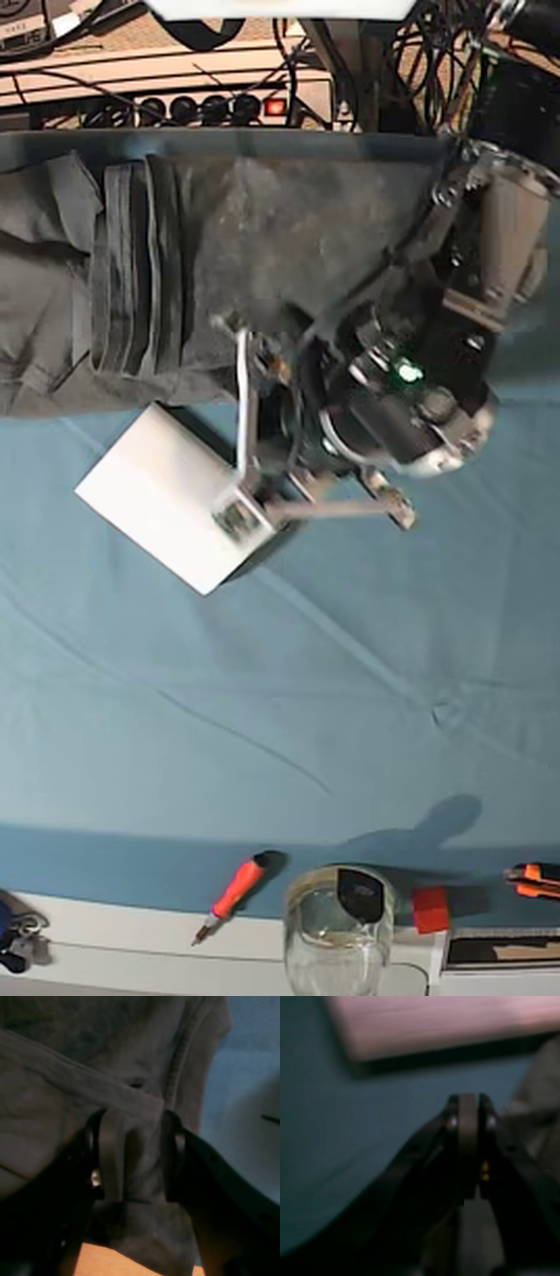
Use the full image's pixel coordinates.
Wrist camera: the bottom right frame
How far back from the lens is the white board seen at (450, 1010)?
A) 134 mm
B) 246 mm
A)
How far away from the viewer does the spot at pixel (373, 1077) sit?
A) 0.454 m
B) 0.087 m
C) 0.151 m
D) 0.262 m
C)
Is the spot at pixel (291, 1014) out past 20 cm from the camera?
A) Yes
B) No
B)
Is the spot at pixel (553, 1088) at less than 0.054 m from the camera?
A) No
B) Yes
A)
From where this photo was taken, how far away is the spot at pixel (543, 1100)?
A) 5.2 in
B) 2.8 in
A)
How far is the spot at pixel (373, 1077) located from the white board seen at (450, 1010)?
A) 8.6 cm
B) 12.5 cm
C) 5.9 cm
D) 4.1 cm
C)
